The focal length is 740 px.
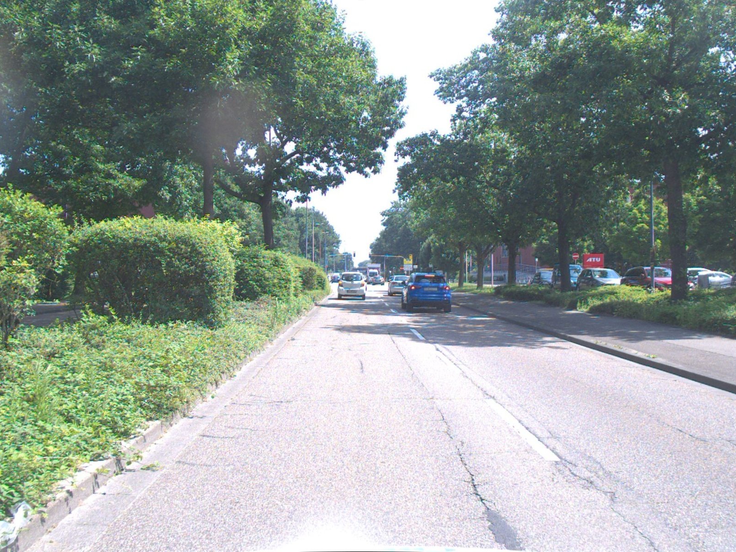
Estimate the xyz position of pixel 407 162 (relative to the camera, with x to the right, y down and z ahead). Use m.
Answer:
(1.86, -5.10, 34.99)

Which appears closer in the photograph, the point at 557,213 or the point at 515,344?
the point at 515,344

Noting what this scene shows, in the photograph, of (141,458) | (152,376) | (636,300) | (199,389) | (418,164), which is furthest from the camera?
(418,164)

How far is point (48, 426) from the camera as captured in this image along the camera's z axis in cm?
550

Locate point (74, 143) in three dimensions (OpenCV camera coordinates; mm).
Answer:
(-14435, -6183, 36247)

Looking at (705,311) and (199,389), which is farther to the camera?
(705,311)

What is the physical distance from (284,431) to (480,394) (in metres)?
3.39

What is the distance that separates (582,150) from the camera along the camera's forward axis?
24730mm

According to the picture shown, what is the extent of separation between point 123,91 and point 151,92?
162cm

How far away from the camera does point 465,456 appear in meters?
6.34

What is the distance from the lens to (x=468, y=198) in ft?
141

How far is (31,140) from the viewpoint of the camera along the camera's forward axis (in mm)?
35455

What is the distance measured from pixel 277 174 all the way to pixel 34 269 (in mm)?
21558

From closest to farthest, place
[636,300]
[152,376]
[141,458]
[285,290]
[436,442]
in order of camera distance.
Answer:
[141,458], [436,442], [152,376], [636,300], [285,290]

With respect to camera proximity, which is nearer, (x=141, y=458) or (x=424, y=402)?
(x=141, y=458)

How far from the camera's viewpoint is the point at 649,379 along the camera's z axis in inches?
450

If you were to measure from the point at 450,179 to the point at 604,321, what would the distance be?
14.4m

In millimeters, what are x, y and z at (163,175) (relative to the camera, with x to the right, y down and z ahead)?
(-12164, -5679, 44027)

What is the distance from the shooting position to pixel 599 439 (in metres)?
7.10

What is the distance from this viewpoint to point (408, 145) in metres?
34.8

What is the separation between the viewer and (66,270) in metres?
11.5

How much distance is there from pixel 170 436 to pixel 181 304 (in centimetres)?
570

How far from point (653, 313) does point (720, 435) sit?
48.0 feet
